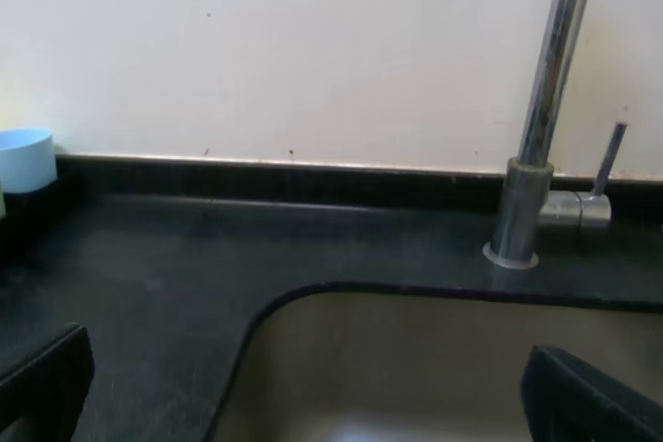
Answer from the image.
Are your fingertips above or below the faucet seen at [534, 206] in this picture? below
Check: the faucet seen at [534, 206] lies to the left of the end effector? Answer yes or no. no
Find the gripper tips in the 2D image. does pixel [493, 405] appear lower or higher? lower
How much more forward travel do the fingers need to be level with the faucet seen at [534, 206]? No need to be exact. ~27 centimetres
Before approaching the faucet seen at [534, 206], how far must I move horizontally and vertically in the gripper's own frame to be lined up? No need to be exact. 19 centimetres to the right, 11 centimetres down
